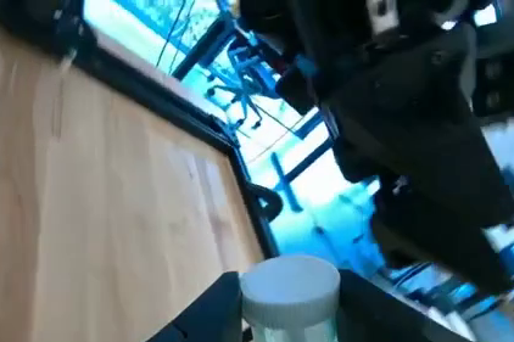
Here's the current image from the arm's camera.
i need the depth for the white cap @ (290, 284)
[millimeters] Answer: Depth: 97 mm.
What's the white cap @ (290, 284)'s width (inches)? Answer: Approximately 0.9 in.
